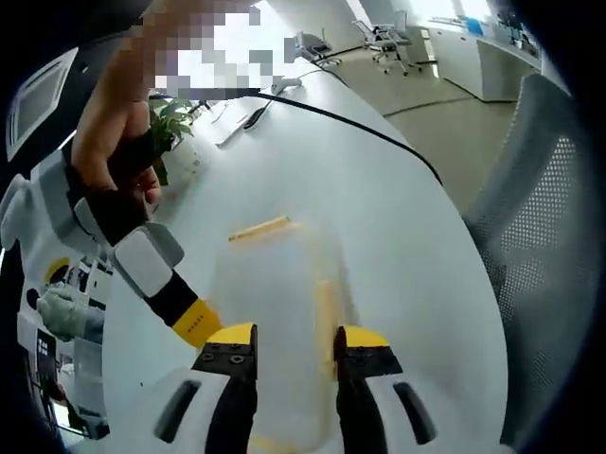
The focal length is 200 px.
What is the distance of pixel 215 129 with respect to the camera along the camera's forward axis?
0.797m

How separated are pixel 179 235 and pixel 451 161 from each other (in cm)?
156.6

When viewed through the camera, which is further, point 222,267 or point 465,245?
point 222,267

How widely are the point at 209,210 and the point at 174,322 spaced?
34.2 cm

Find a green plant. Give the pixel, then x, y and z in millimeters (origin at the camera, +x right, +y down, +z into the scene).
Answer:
(170,123), at (-381, -319, 424)

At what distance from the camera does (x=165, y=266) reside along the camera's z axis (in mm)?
83

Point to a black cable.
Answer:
(361, 127)

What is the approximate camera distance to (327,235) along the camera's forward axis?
22.5 cm

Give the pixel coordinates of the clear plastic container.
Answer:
(279,284)

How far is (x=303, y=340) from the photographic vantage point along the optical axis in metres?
0.177

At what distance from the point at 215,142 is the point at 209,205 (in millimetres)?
395

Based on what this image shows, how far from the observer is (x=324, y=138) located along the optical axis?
12.96 inches

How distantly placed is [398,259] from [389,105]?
2.156m

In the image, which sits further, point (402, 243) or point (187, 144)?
point (187, 144)

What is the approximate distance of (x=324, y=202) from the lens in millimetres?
252

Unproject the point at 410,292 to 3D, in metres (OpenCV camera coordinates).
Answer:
(0.096, 0.053, 0.154)

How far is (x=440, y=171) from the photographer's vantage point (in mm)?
1058

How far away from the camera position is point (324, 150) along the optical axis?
0.310 metres

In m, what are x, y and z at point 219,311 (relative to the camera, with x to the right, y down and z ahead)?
(-0.112, 0.107, 0.241)

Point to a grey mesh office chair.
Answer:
[540, 236]

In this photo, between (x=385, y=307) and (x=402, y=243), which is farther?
(x=402, y=243)

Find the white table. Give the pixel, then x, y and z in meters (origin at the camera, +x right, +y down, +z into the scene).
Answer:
(398, 218), at (0.102, -0.016, 0.195)
